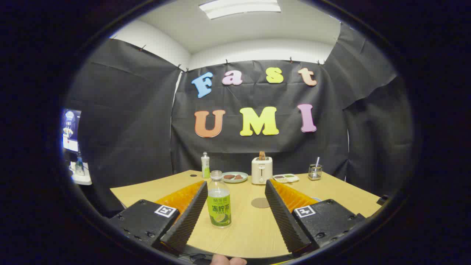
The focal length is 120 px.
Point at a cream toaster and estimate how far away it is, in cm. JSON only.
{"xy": [261, 170], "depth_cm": 60.8}
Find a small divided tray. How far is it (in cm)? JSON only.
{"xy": [286, 178], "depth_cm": 64.1}
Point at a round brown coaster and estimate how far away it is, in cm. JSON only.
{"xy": [260, 202], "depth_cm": 37.7}
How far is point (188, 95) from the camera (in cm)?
109.2
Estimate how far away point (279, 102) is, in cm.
99.4
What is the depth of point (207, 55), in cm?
129.3
